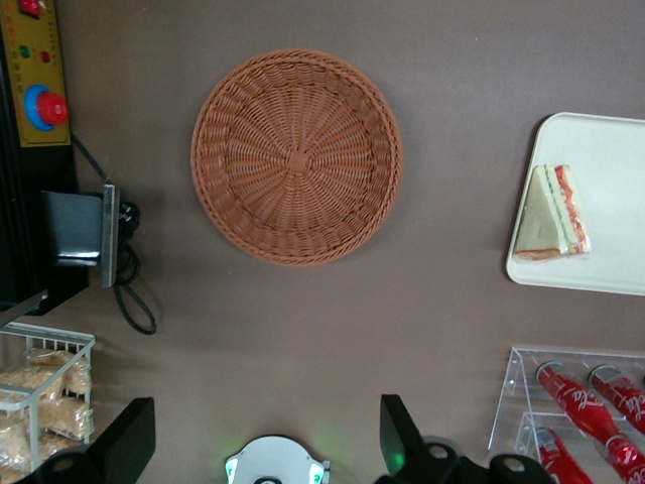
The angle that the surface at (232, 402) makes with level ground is 0 degrees.
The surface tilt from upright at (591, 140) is 89 degrees.
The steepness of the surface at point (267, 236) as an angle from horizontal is 51 degrees.
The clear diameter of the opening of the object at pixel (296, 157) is 27.3 cm.
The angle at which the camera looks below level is 74 degrees.
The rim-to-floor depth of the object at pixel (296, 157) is 4.6 cm.
